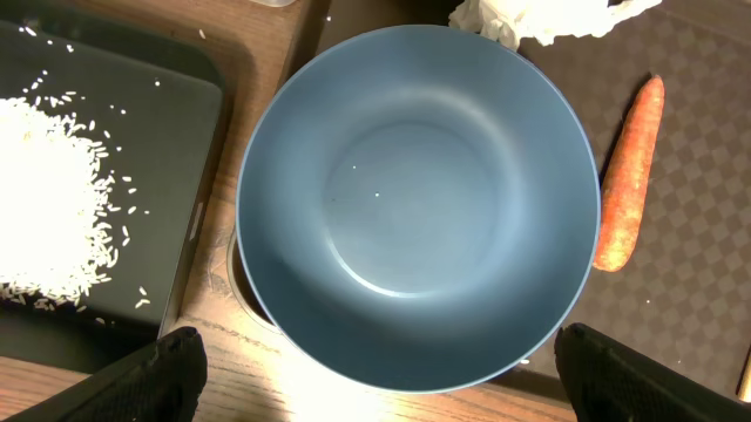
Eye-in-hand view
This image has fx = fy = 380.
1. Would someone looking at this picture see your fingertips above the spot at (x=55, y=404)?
yes
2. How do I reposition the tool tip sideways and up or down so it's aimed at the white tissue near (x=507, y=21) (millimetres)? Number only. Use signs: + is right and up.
80, 75
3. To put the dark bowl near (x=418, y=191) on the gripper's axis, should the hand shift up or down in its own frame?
down
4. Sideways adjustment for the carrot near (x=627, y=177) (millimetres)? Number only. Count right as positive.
161
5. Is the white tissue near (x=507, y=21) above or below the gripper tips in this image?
above
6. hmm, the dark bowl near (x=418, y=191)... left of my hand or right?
right
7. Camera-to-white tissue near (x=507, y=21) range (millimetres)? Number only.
234
